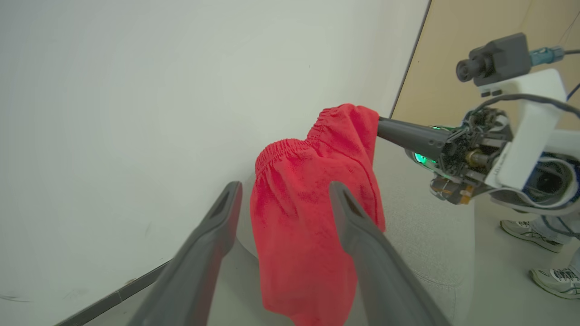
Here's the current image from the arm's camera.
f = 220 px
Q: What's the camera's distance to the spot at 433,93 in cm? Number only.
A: 157.5
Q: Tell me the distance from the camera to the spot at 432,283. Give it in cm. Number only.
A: 37.2
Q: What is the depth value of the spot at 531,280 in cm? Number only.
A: 82.4
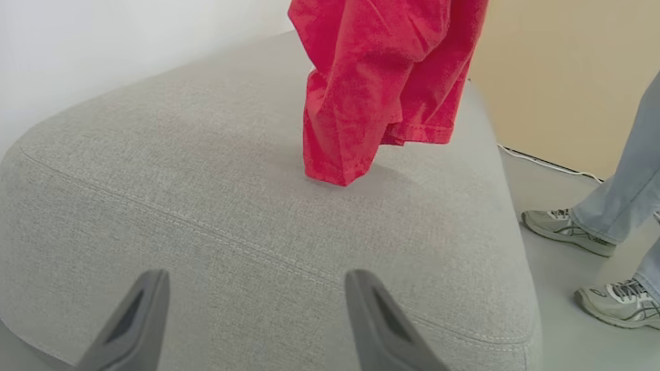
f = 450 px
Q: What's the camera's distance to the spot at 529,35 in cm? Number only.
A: 190.4
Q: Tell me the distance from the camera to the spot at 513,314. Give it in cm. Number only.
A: 37.8
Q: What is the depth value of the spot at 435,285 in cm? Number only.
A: 37.1
